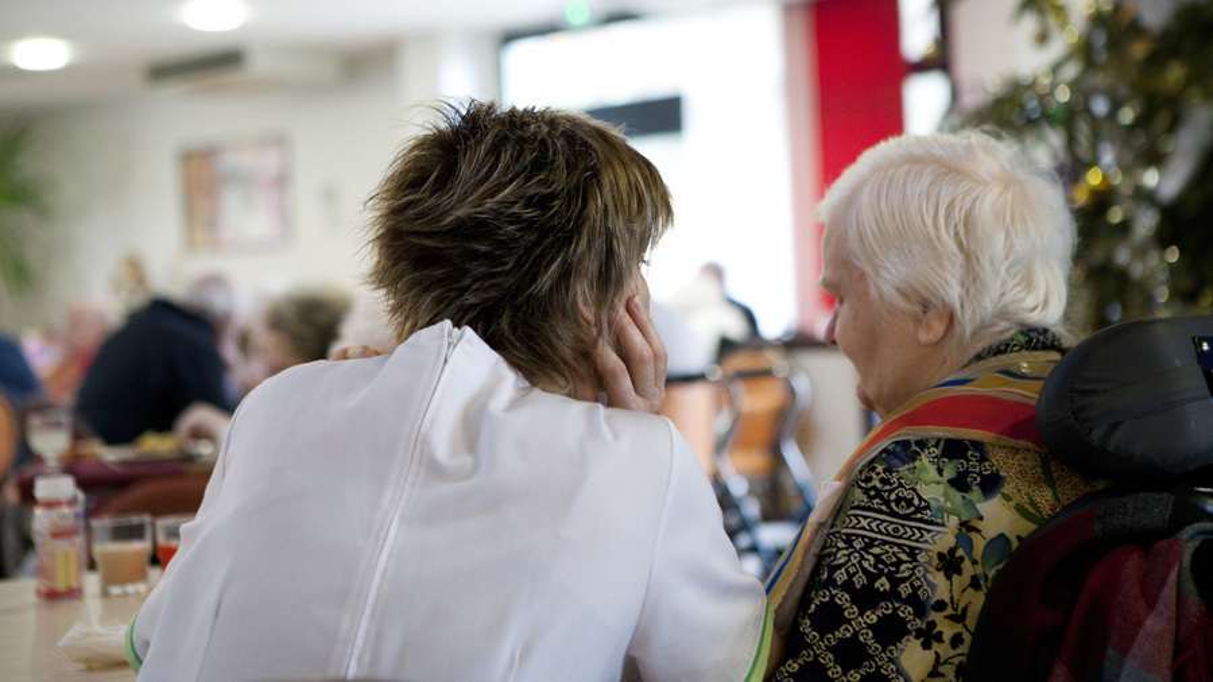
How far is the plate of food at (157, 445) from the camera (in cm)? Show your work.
Endpoints: (97, 448), (216, 446)
Real size ≈ 37.1 cm
Apparent size = sqrt((216 - 97)^2 + (448 - 446)^2) = 119 px
Focal length ≈ 1130 px
Distance = focal length * real size / apparent size = 1130 * 37.1 / 119 = 352.3 cm
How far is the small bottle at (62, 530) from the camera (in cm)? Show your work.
Endpoints: (56, 474), (60, 600)
Real size ≈ 17.8 cm
Apparent size = sqrt((60 - 56)^2 + (600 - 474)^2) = 126 px
Distance = focal length * real size / apparent size = 1130 * 17.8 / 126 = 159.6 cm
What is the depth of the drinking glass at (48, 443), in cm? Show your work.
Endpoints: (49, 405), (49, 474)
Real size ≈ 15.7 cm
Apparent size = 474 - 405 = 69 px
Distance = focal length * real size / apparent size = 1130 * 15.7 / 69 = 257.1 cm
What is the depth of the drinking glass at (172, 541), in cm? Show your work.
Endpoints: (191, 514), (163, 570)
Real size ≈ 9.0 cm
Apparent size = sqrt((191 - 163)^2 + (570 - 514)^2) = 63 px
Distance = focal length * real size / apparent size = 1130 * 9.0 / 63 = 161.4 cm
